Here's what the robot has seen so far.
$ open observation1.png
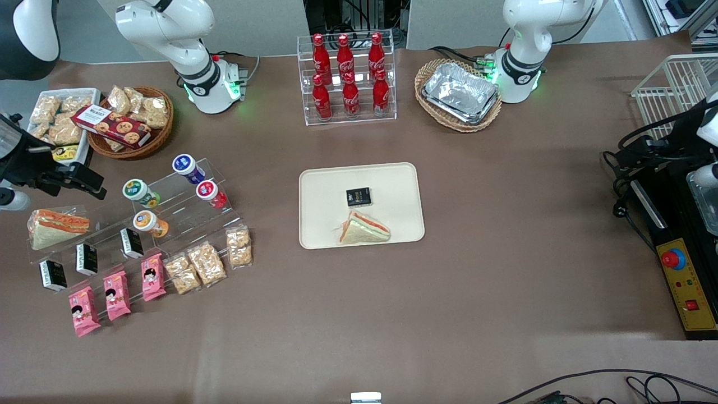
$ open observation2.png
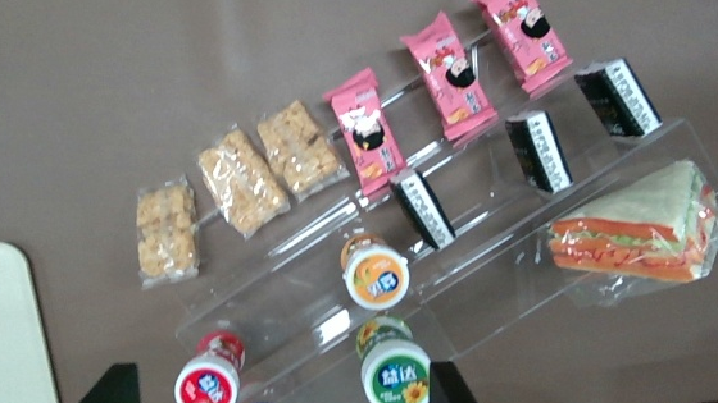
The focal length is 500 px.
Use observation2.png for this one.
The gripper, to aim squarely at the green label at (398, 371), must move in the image down.
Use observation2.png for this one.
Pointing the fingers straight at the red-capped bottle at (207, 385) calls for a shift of 91 millimeters to the left and 147 millimeters down.
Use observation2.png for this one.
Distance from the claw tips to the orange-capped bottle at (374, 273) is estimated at 278 millimeters.
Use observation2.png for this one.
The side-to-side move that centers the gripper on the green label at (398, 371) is 68 millimeters to the right.
